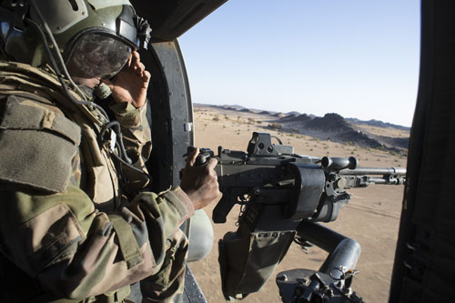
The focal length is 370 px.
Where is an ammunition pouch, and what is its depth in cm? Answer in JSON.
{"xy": [250, 259], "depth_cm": 110.0}
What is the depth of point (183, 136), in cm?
138.4
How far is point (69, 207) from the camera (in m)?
0.676
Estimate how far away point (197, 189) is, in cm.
90.3
